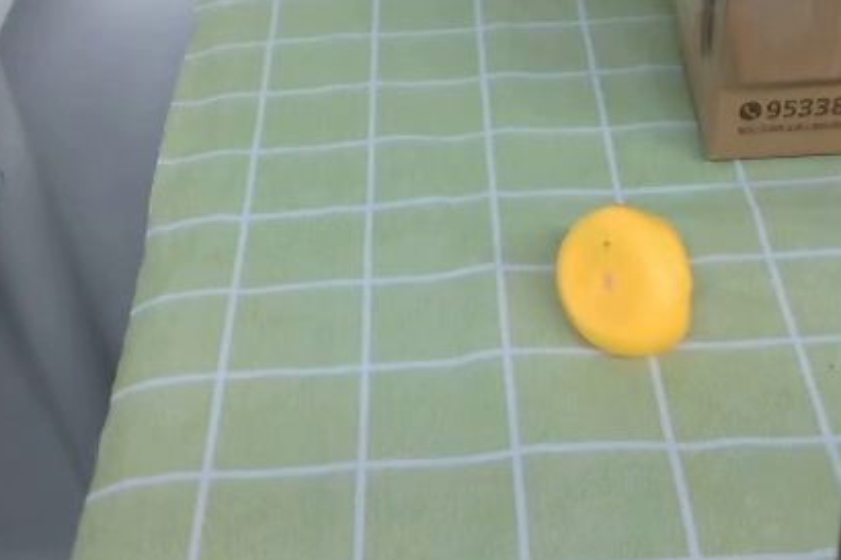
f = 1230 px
Query: Teleop here, how wide is the yellow duck so I can set the jaws? No need to be exact.
Result: 2 inches
Query: How far away does the yellow duck sit from the point where this was shot?
(A) 16 inches
(B) 48 inches
(C) 28 inches
Result: A
